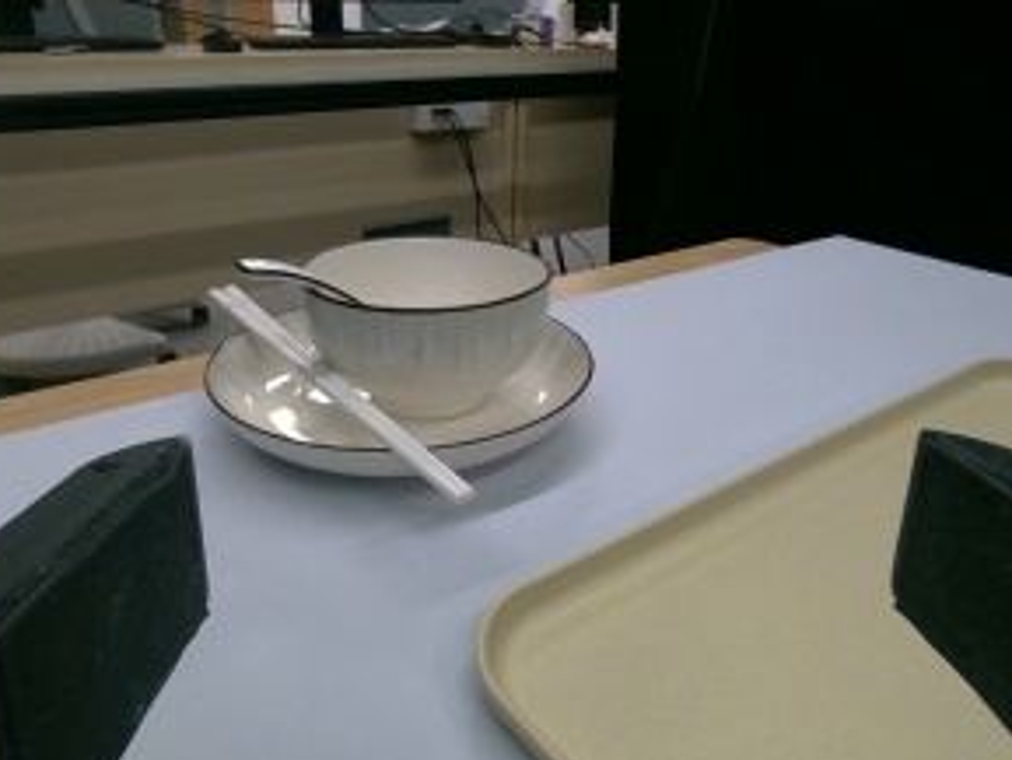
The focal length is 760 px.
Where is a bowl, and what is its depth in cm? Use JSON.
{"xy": [439, 327], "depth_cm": 30.2}
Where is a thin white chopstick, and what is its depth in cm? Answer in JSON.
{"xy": [428, 464], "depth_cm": 26.9}
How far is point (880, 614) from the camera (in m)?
0.247
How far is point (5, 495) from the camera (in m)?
0.312
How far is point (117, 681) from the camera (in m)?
0.073
